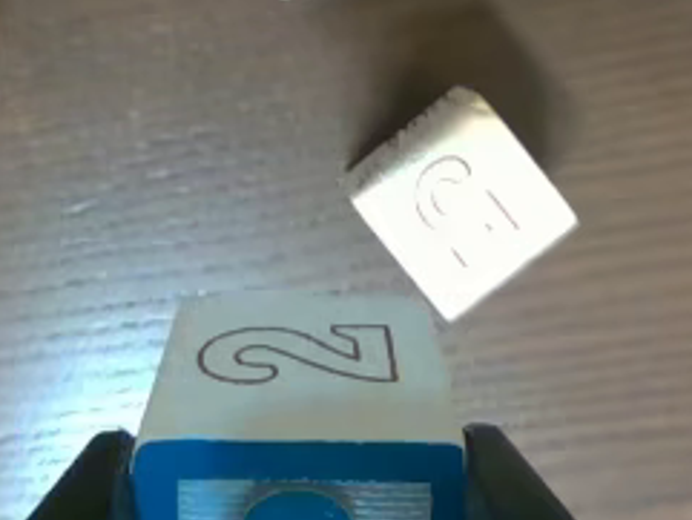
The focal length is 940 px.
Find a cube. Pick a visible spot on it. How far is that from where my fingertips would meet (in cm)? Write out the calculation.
Where the fingertips would meet: pixel (279, 502), depth ≈ 9.5 cm
Cube: pixel (300, 438), depth ≈ 8.0 cm
Ahead = object depth - fingertip depth = 8.0 - 9.5 = -1.5 cm
Right of the fingertips ≈ 0.2 cm
Down from the fingertips ≈ -1.1 cm
Distance = sqrt(ahead^2 + right^2 + down^2) = sqrt((-1.5)^2 + 0.2^2 + (-1.1)^2) = 1.9 cm
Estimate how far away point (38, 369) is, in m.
0.207
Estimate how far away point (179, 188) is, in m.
0.200
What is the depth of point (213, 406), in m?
0.085
